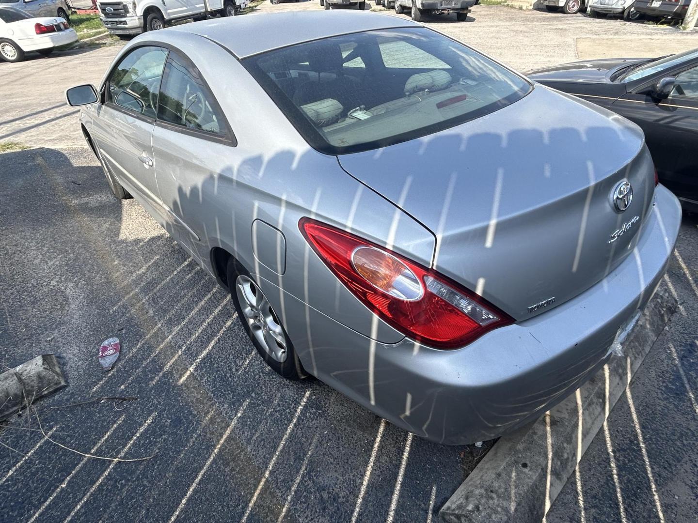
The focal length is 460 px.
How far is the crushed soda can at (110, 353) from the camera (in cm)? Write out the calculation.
Endpoints: (110, 337), (107, 370)
Physical size ~ 19.3 cm
Apparent size = sqrt((110 - 107)**2 + (370 - 337)**2) = 33 px
Distance = focal length * physical size / apparent size = 460 * 19.3 / 33 = 269.0 cm
